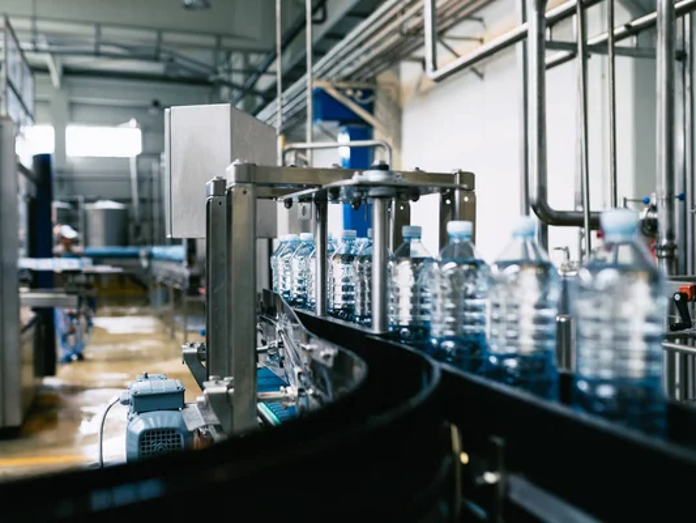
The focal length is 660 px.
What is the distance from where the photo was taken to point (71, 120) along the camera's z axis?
1137 centimetres

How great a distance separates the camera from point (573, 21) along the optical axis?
10.6 ft

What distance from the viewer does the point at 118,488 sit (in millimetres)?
619

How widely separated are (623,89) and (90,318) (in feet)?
15.6

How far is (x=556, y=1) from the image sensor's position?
3.63 metres

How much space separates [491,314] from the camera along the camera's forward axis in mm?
1060

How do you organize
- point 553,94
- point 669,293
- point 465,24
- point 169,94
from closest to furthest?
point 669,293
point 553,94
point 465,24
point 169,94

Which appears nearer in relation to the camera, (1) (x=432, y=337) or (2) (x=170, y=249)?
(1) (x=432, y=337)

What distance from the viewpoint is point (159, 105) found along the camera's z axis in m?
11.4

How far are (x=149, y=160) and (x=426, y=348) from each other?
11.6 m

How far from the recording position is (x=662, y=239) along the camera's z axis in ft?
5.90

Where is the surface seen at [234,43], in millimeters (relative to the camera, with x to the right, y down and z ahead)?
(-1286, -2459, 7467)

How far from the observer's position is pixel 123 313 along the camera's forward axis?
9.45m

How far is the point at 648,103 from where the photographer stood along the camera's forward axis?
3.26m

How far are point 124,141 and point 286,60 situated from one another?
5.61 m

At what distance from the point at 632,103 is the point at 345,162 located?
2284mm

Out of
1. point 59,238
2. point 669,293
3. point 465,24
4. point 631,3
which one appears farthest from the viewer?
point 59,238

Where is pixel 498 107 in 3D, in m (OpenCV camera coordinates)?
(0.97, -1.00, 4.32)

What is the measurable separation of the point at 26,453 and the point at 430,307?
2.94 meters

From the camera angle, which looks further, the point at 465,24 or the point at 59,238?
the point at 59,238

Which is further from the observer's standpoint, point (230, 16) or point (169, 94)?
point (169, 94)

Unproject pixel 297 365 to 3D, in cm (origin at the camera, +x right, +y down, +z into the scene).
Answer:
(-11, 22, 139)

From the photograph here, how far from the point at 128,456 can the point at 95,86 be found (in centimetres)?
1068
